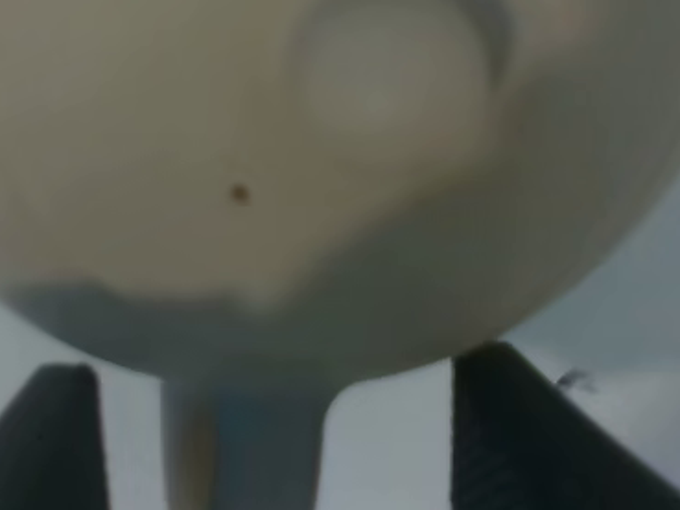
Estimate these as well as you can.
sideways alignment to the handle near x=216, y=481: Left: 0.3 centimeters.
